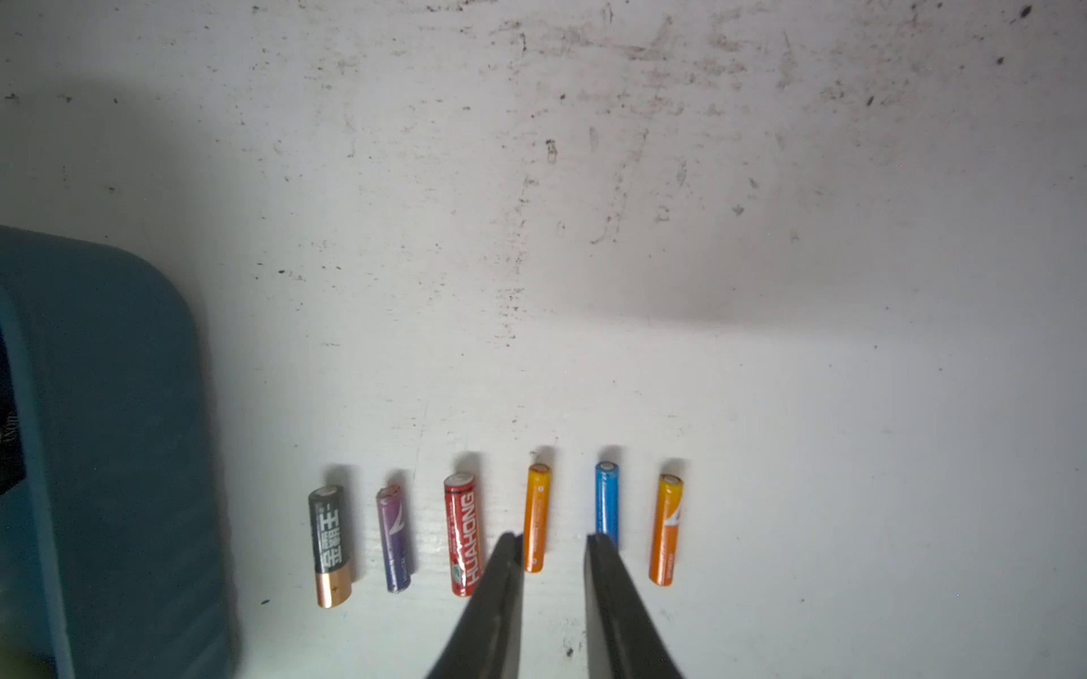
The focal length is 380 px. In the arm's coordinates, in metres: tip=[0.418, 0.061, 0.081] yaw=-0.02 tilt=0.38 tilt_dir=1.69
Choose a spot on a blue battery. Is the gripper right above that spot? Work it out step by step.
Blue battery: pixel (606, 470)
Where the gripper would land: (555, 447)
Gap right in the picture ≈ 0.021 m
Gap up in the picture ≈ -0.007 m
Picture right, in the arm's axes = (cos(yaw), sin(yaw)) = (cos(-0.02), sin(-0.02)) = (1.000, -0.020)
Picture up, in the arm's axes = (-sin(yaw), cos(yaw)) = (0.020, 1.000)
Move = gap right × picture right + gap up × picture up = 0.021 × (1.000, -0.020) + (-0.007) × (0.020, 1.000) = (0.021, -0.007) m
Goal = tip + move = (0.418, 0.061) + (0.021, -0.007) = (0.439, 0.054) m
Length of the move = √(0.021² + (-0.007)²) = 0.022 m
Lined up (within 0.02 m)? 0.022 ≥ 0.02, so no
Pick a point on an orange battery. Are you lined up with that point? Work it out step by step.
Orange battery: pixel (670, 489)
Where the gripper would land: (555, 447)
Gap right in the picture ≈ 0.048 m
Gap up in the picture ≈ -0.013 m
Picture right, in the arm's axes = (cos(yaw), sin(yaw)) = (cos(-0.02), sin(-0.02)) = (1.000, -0.020)
Picture up, in the arm's axes = (-sin(yaw), cos(yaw)) = (0.020, 1.000)
Move = gap right × picture right + gap up × picture up = 0.048 × (1.000, -0.020) + (-0.013) × (0.020, 1.000) = (0.048, -0.014) m
Goal = tip + move = (0.418, 0.061) + (0.048, -0.014) = (0.466, 0.047) m
Length of the move = √(0.048² + (-0.014)²) = 0.050 m
Lined up (within 0.02 m)? 0.050 ≥ 0.02, so no
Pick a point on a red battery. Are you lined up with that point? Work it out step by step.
Red battery: pixel (466, 571)
Where the gripper would land: (555, 447)
Gap right in the picture ≈ -0.037 m
Gap up in the picture ≈ -0.049 m
Picture right, in the arm's axes = (cos(yaw), sin(yaw)) = (cos(-0.02), sin(-0.02)) = (1.000, -0.020)
Picture up, in the arm's axes = (-sin(yaw), cos(yaw)) = (0.020, 1.000)
Move = gap right × picture right + gap up × picture up = -0.037 × (1.000, -0.020) + (-0.049) × (0.020, 1.000) = (-0.038, -0.048) m
Goal = tip + move = (0.418, 0.061) + (-0.038, -0.048) = (0.380, 0.013) m
Length of the move = √((-0.038)² + (-0.048)²) = 0.061 m
Lined up (within 0.02 m)? 0.061 ≥ 0.02, so no
